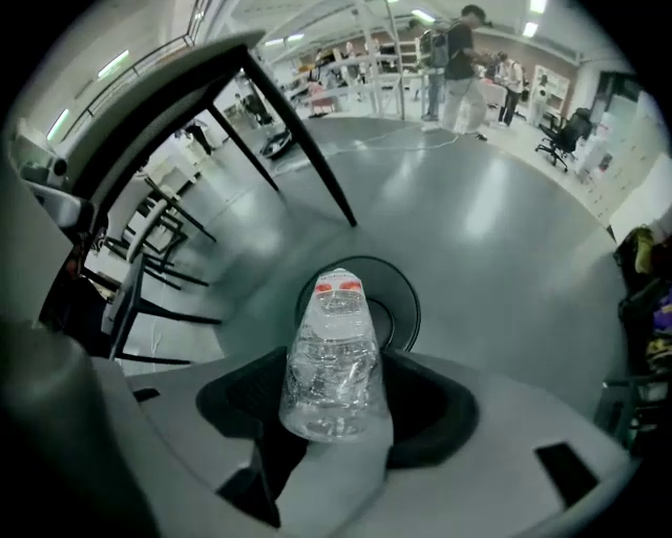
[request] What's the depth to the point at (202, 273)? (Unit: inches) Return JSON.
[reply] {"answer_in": 34.5}
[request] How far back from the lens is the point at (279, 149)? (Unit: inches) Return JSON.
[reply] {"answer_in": 52.1}
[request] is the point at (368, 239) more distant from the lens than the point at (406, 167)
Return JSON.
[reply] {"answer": false}
